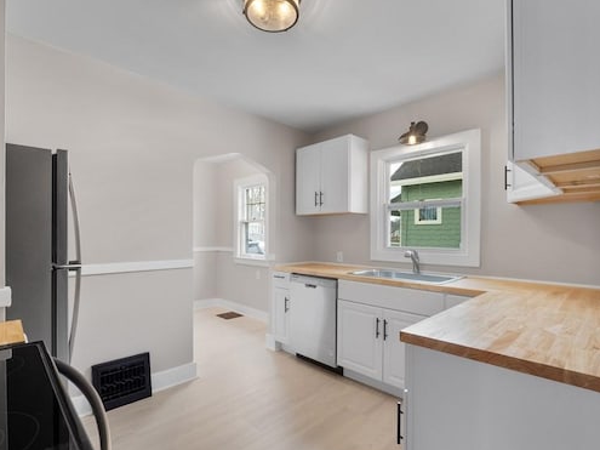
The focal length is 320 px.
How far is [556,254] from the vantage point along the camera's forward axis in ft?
7.49

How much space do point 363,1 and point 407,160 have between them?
170 centimetres

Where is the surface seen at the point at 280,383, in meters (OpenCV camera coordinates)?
(-0.16, 1.34, 2.67)

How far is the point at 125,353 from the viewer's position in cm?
247

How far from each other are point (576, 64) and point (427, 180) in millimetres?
2231

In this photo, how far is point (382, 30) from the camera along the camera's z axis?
203 centimetres

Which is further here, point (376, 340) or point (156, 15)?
point (376, 340)

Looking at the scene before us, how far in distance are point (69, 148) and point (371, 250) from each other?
2.72m

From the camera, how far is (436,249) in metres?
2.94

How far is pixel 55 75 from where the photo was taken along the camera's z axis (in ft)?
7.39

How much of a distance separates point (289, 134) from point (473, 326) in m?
3.10

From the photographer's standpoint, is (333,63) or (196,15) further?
(333,63)

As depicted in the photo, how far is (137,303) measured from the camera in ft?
8.40

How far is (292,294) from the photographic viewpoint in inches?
128

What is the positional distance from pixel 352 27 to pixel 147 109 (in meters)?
1.71

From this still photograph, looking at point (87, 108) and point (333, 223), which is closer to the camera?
point (87, 108)

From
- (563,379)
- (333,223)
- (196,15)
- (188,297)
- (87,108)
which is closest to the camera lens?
(563,379)

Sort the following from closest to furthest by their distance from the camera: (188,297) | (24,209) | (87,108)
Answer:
(24,209) → (87,108) → (188,297)

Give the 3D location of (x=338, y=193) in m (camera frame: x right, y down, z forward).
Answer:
(0.40, -0.32, 3.37)

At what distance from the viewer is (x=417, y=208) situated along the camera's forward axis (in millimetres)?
3132

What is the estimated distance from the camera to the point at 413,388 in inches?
44.1

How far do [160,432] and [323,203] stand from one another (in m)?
2.43

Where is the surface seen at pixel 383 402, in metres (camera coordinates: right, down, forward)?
(0.63, 1.35, 2.40)
